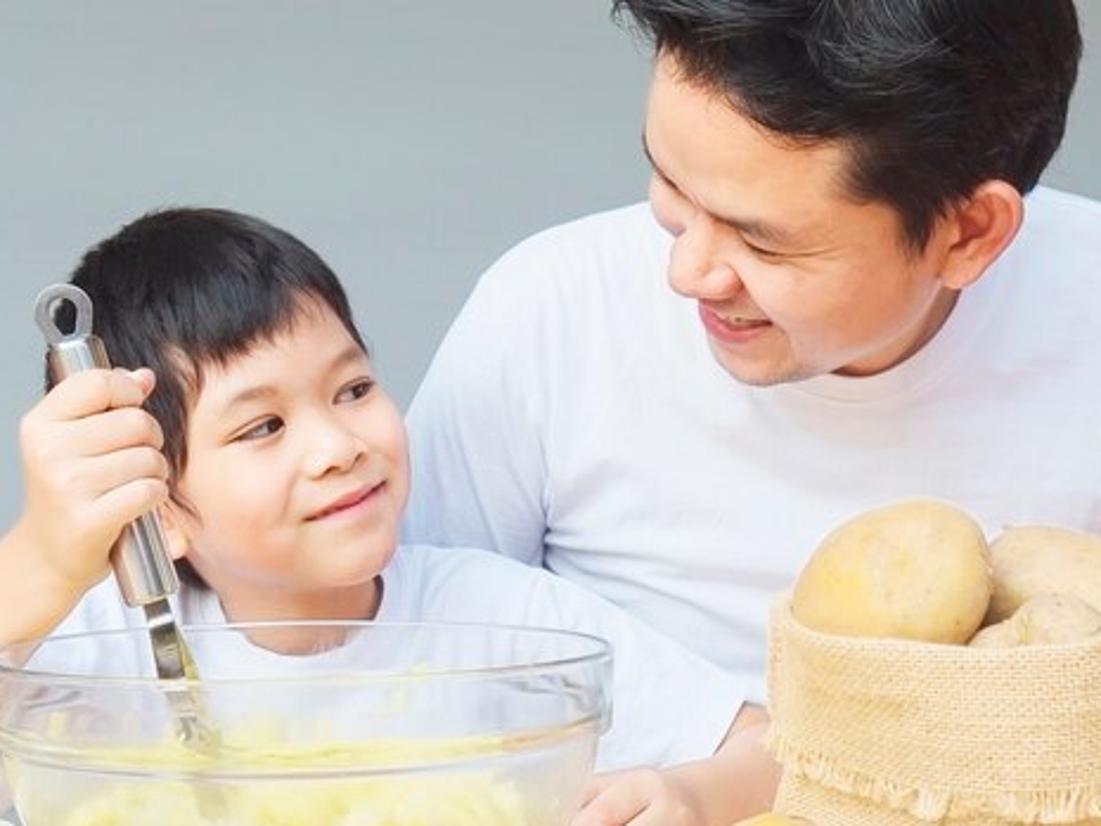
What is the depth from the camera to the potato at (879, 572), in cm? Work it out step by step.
Edges: (792, 587), (993, 587)
Physical span parallel to the image plane ≈ 8.1 cm
Apparent span = 993 − 792 = 201 px
Focal length ≈ 2180 px
Distance = focal length × physical span ÷ apparent span = 2180 × 8.1 ÷ 201 = 87.9 cm
